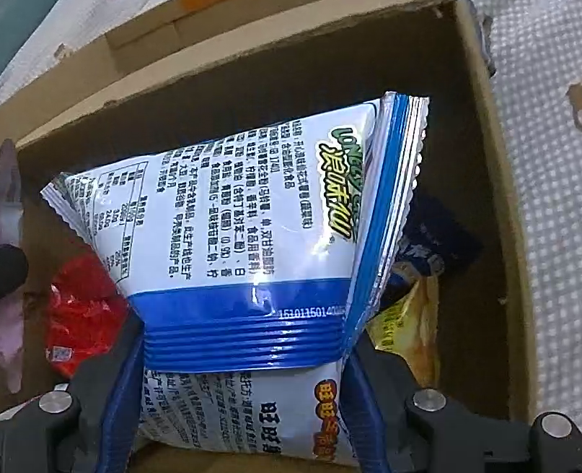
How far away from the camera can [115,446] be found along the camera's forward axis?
7.3 centimetres

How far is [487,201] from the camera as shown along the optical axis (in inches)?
8.22

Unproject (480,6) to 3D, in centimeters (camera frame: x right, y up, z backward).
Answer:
(15.7, 17.9, -29.9)

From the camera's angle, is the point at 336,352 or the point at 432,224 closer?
the point at 336,352

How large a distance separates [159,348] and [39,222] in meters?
0.222

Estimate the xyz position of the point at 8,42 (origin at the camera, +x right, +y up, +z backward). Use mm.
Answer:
(-385, 264, -480)

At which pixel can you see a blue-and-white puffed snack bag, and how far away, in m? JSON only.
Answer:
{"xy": [252, 229], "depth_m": 0.099}

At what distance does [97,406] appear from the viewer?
2.98 inches

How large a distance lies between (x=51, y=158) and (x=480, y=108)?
22.4cm

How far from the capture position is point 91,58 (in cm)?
33.4

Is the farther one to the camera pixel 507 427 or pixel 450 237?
pixel 450 237

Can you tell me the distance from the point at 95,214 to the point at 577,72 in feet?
0.967

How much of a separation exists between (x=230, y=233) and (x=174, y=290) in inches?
0.71

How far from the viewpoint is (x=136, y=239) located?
10.4 cm

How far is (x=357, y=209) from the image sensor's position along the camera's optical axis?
0.333 feet

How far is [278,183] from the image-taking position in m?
0.103

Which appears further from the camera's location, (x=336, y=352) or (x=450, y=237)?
(x=450, y=237)

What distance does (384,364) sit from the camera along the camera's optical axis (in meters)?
0.093
